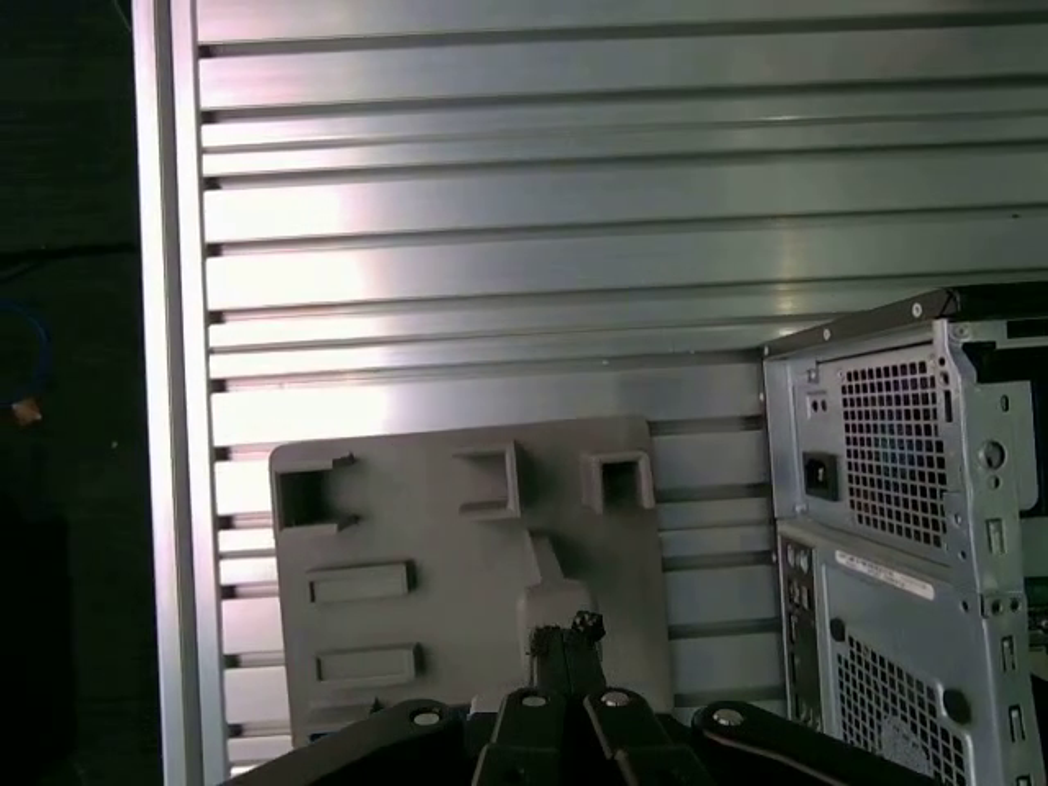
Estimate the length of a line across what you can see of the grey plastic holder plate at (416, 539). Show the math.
Physical size ≈ 21.7 cm
Opposite edges: (280, 595), (660, 562)
Size in pixels = √((660 − 280)² + (595 − 562)²) = 381 px
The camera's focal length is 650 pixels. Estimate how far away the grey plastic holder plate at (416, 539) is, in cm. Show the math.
Depth = focal length × physical size / size in pixels = 650 × 21.7 / 381 = 37.0 cm
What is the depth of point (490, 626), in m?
0.37
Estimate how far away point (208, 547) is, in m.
0.37
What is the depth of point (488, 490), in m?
0.37
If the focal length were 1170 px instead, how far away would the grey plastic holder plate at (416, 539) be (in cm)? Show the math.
Depth = focal length × physical size / size in pixels = 1170 × 21.7 / 381 = 66.6 cm
